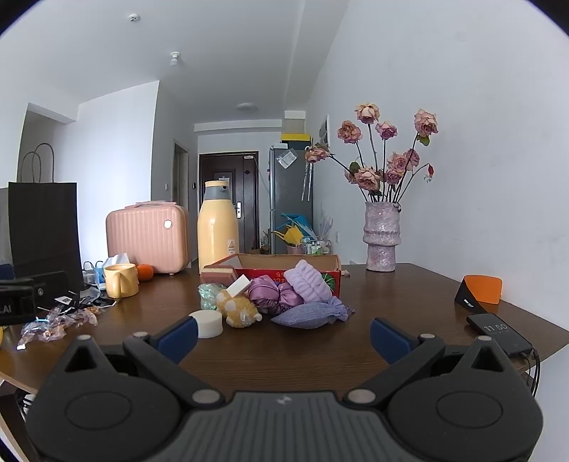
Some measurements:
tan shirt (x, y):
Not in frame.
